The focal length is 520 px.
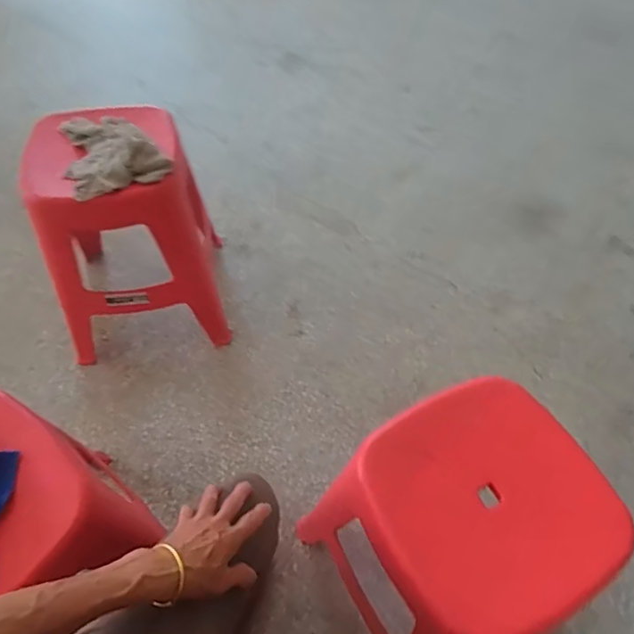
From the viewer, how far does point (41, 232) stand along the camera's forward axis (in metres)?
1.001

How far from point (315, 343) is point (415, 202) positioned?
28.66 inches

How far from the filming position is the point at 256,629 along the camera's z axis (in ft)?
3.288

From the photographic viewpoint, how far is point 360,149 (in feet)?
6.603

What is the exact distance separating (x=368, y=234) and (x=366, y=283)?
7.35 inches

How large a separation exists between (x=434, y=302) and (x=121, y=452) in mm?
900

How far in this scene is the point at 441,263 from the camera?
1.596 meters

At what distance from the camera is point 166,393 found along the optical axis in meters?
1.282

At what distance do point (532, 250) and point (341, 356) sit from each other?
0.702m

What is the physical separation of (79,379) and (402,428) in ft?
3.005

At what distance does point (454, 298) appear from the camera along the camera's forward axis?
1.471m

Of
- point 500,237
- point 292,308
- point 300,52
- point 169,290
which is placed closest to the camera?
point 169,290

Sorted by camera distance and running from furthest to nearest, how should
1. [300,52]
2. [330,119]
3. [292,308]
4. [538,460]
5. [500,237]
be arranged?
[300,52] > [330,119] > [500,237] > [292,308] > [538,460]

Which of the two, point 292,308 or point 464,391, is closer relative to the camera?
point 464,391

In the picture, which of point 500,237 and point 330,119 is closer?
point 500,237

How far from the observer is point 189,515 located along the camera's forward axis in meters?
0.605

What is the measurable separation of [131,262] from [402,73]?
4.977 feet

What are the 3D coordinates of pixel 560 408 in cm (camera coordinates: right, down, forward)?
(60.9, 23.0, 129.8)

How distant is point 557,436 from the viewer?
70.2 cm

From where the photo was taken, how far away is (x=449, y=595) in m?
0.626

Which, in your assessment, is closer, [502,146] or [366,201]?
[366,201]

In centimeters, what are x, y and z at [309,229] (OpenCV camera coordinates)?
(-2.1, -26.1, 154.8)

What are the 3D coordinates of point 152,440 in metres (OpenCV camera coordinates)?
(-0.384, 0.287, 1.206)
